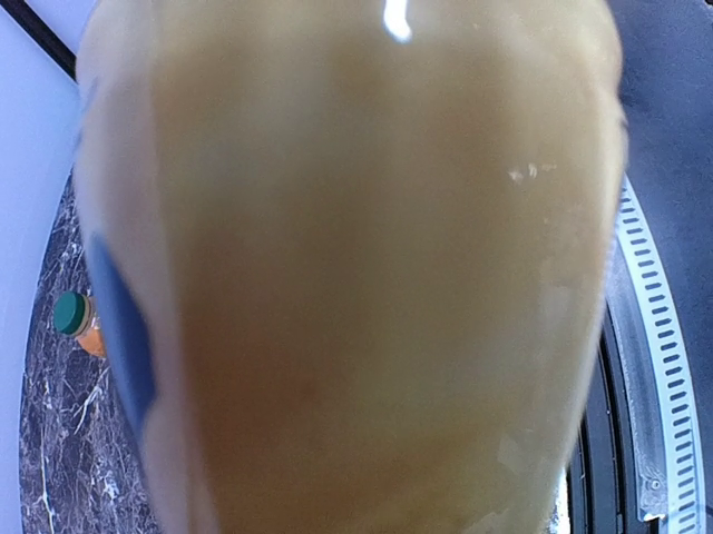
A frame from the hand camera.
Of pixel column 77, row 250 and pixel column 666, row 309, which lies nearer to the camera? Format: JSON
=> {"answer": "pixel column 666, row 309"}
Of pixel column 32, row 407 and pixel column 97, row 512, which lies nearer to the camera? Format: JSON
=> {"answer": "pixel column 97, row 512"}
Of pixel column 20, row 305 and pixel column 583, row 441, which lies nearer to the camera? Format: JSON
=> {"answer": "pixel column 583, row 441"}
What depth does the camera see pixel column 643, row 478 at? (Unit: cm) Roughly is fine. Format: JSON
=> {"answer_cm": 21}
Measure how far pixel column 666, row 309 and pixel column 77, row 250 are from each other. (Unit: cm) Roughly is fine. Format: JSON
=> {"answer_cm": 73}
Pixel column 643, row 478 and pixel column 20, row 305: distance? (Unit: cm) Roughly is fine. Format: JSON
=> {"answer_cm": 83}
